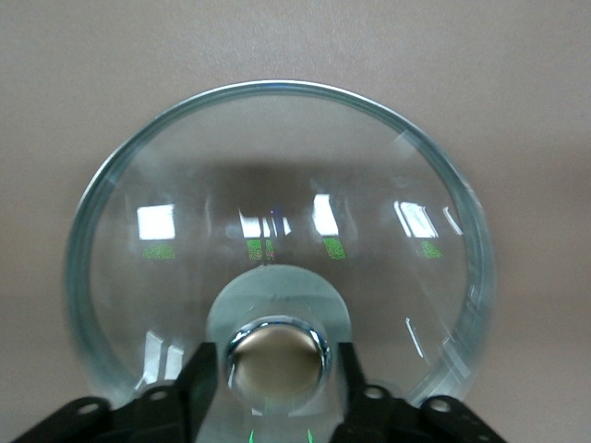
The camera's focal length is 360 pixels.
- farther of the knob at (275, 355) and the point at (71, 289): the point at (71, 289)
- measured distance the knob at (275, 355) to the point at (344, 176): 10 cm
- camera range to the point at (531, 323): 23 cm
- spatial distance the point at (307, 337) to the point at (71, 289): 14 cm
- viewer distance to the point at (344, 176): 19 cm
